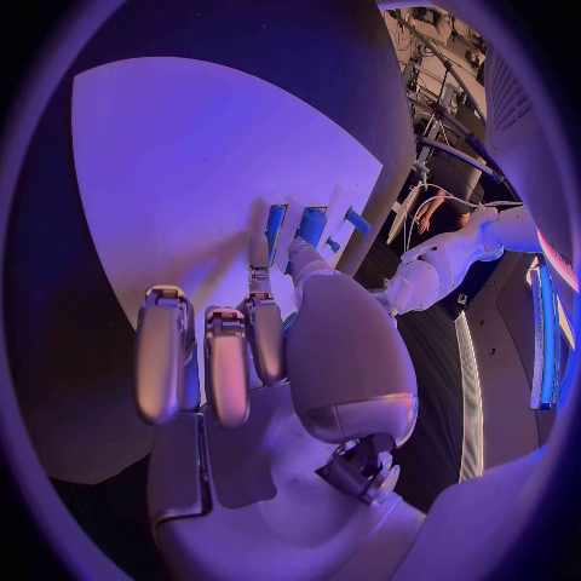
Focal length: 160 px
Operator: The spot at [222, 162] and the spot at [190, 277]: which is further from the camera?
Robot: spot at [190, 277]
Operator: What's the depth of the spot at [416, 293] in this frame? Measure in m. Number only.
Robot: 0.275
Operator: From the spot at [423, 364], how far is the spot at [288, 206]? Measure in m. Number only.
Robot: 1.854
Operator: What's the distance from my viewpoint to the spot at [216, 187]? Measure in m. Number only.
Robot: 0.087
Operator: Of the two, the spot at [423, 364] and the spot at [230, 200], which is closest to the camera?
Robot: spot at [230, 200]
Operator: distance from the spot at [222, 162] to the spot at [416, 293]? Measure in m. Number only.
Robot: 0.373
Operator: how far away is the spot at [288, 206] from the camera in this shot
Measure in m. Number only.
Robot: 0.128
